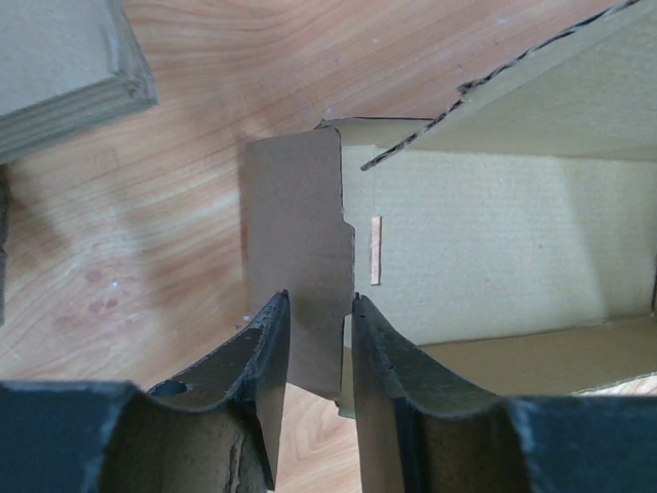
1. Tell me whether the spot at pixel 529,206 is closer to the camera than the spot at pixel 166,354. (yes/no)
No.
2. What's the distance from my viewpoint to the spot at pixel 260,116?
~17.0 centimeters.
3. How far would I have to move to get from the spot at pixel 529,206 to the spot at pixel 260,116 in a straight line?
~13.4 centimeters.
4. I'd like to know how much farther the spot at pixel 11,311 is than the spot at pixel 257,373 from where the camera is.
~6.8 centimeters.
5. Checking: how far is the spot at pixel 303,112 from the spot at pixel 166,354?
~10.8 centimeters.
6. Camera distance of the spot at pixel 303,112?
~17.5 centimeters.
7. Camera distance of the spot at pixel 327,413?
~19.4 centimeters.
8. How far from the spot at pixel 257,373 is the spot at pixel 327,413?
~12.4 centimeters.
